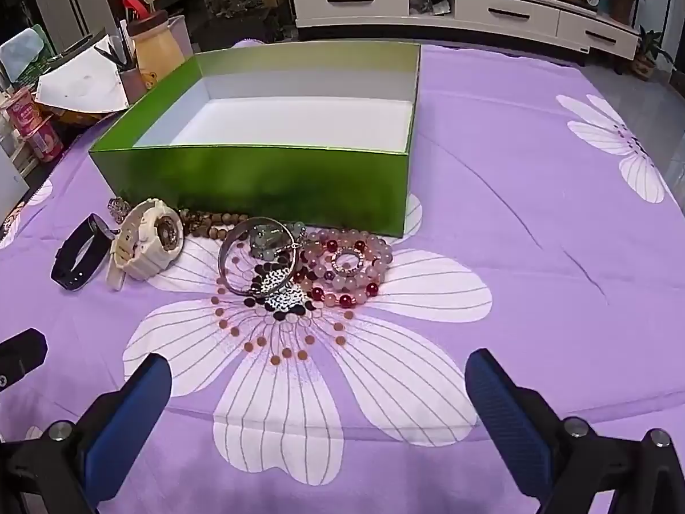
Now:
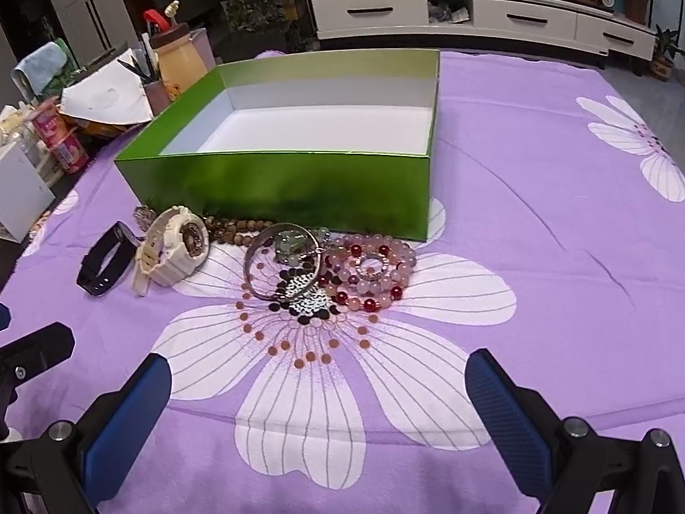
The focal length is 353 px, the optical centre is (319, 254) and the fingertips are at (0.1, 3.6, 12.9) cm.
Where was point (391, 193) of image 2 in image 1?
[368, 188]
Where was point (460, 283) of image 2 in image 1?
[436, 280]
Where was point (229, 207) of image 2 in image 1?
[204, 200]
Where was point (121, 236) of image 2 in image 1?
[95, 229]
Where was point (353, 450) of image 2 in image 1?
[331, 446]
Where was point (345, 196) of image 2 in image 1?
[321, 191]
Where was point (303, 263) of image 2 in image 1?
[278, 258]
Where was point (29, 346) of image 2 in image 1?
[7, 353]
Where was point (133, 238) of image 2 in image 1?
[108, 231]
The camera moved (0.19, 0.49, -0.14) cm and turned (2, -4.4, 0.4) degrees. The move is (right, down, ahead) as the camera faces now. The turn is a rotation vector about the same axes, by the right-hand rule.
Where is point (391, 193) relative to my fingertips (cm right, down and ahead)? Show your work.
Same point in image 1: (368, 188)
Lens distortion: small
Without the rotation = (368, 188) rotated by (-2, 4.4, -0.4) degrees = (395, 199)
Disparity in y = 199 - 193 = 6 px, too small to triangulate
Depth by eye: about 22.0 cm
Right of the camera = (x - centre x) * depth / focal length = (391 - 319) * 22.0 / 353 = 4.5 cm
Down from the camera = (y - centre y) * depth / focal length = (193 - 254) * 22.0 / 353 = -3.8 cm
Offset = (right, down, depth) - fingertips = (4.5, -3.8, 22.0) - (0.1, 3.6, 12.9) = (4.4, -7.4, 9.1) cm
Between the fingers? no
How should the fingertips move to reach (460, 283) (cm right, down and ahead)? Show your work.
Same point in image 1: (436, 280)
Lens distortion: small
Without the rotation = (436, 280) rotated by (-2, 4.4, -0.4) degrees = (468, 292)
Disparity in y = 292 - 283 = 9 px, too small to triangulate
Depth by eye: about 21.9 cm
Right of the camera: about 9.3 cm
Down from the camera: about 2.0 cm
Offset = (right, down, depth) - fingertips = (9.3, 2.0, 21.9) - (0.1, 3.6, 12.9) = (9.2, -1.6, 9.0) cm
Between the fingers? no
